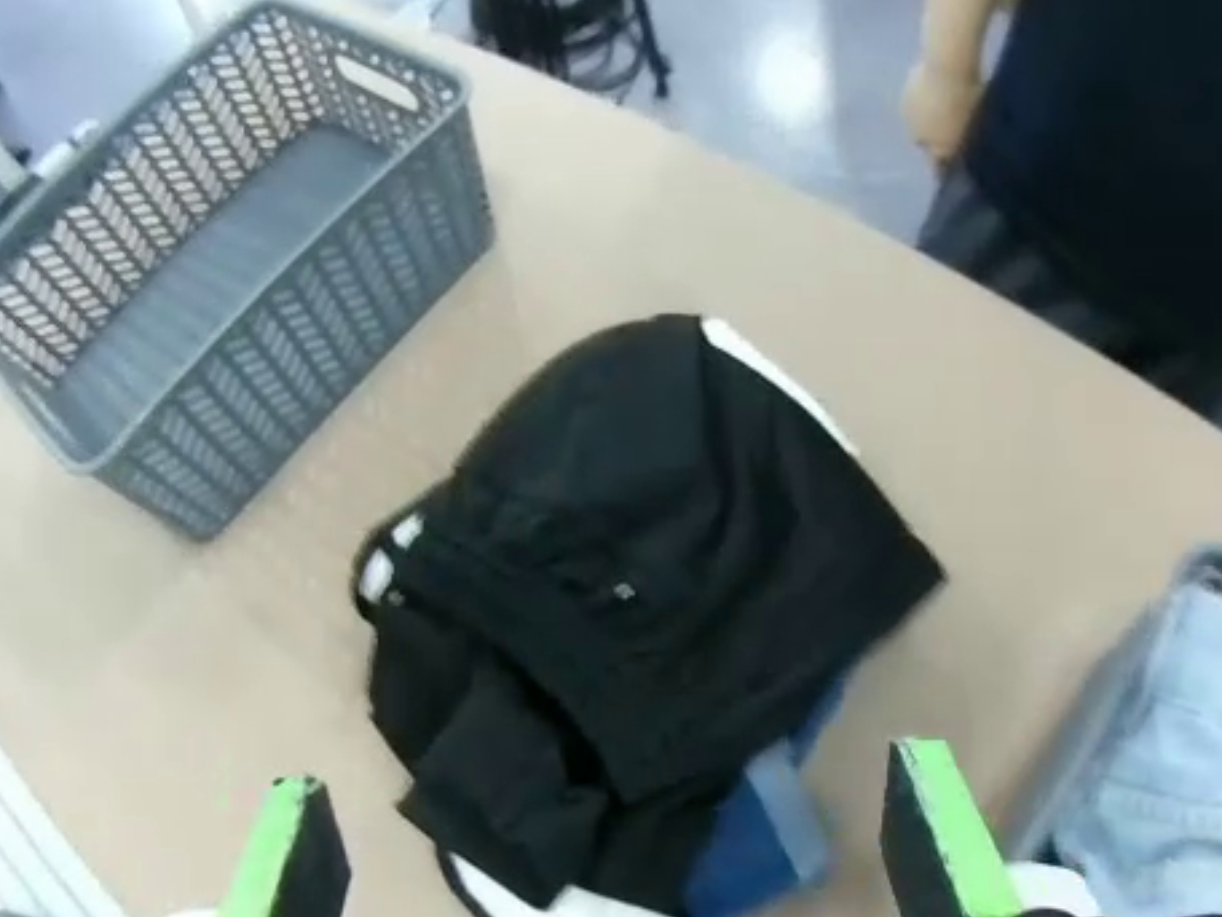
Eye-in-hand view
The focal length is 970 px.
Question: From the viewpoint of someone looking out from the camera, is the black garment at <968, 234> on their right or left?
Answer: Right.

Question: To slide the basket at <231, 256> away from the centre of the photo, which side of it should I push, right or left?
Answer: Right.

